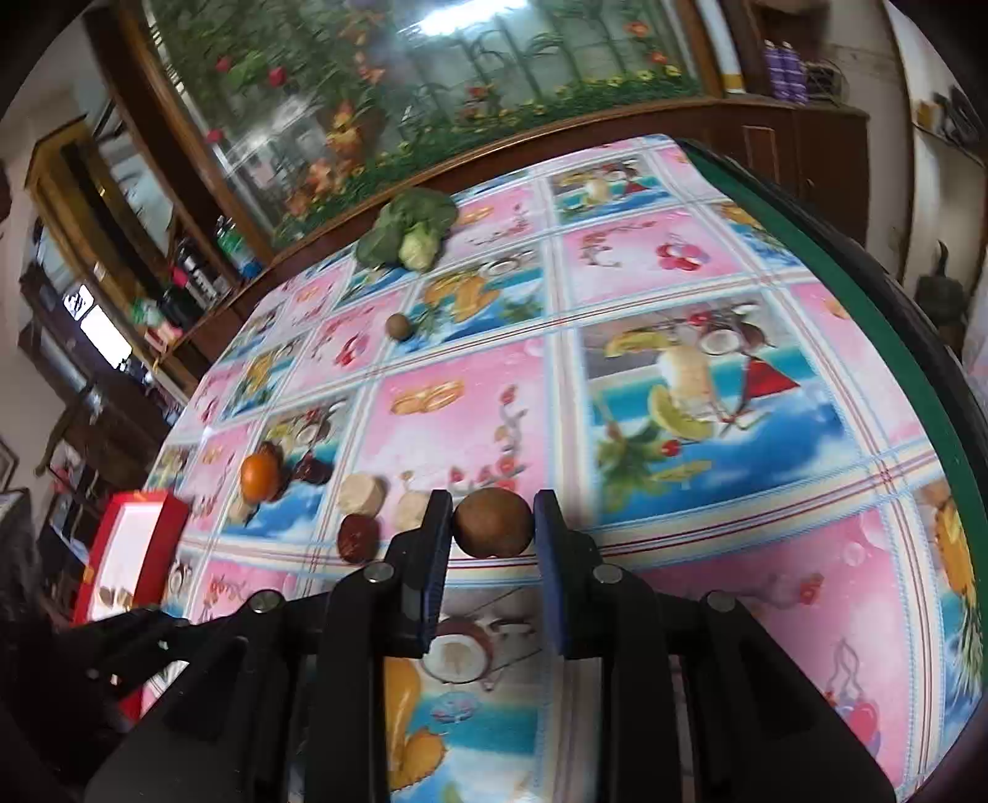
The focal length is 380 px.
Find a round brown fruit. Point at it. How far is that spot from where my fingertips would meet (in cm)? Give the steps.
Where the fingertips would meet: pixel (492, 512), depth ~ 12.9 cm
Round brown fruit: pixel (492, 519), depth ~ 10.4 cm
Ahead = object depth - fingertip depth = 10.4 - 12.9 = -2.5 cm
Right of the fingertips ~ 0.0 cm
Down from the fingertips ~ -0.5 cm
Total distance = sqrt(ahead**2 + right**2 + down**2) = sqrt((-2.5)**2 + 0.0**2 + (-0.5)**2) = 2.5 cm
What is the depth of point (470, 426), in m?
0.203
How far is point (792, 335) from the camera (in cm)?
15.0
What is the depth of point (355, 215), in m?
1.104
